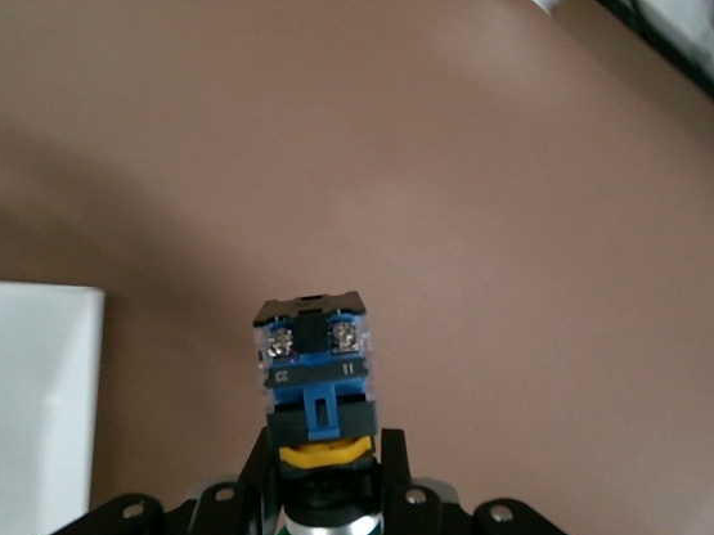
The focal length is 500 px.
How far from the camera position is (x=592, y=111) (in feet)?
1.431

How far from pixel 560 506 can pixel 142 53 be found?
1.725 feet

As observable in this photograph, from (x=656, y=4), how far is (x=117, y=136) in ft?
1.526

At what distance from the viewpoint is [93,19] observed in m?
0.404

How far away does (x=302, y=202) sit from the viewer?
16.37 inches

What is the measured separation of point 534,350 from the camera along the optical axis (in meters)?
0.432

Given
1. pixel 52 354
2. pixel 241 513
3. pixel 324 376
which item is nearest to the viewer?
pixel 241 513

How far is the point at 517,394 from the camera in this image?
1.414 feet

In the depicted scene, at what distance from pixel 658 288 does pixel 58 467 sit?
19.60 inches

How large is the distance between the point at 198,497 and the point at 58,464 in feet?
0.910

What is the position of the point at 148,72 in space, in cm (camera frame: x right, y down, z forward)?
(-16.8, -15.7, 40.7)

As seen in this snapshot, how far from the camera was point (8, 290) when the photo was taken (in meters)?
0.331

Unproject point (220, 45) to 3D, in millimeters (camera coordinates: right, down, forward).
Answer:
(-111, -181, 411)

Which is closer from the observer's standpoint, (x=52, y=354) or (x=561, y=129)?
(x=52, y=354)

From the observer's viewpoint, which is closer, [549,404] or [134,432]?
[134,432]

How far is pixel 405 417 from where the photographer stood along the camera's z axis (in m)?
0.423

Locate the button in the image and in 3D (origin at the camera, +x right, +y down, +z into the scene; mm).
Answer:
(320, 380), at (-9, 30, 131)

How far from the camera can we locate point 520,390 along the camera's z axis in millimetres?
431
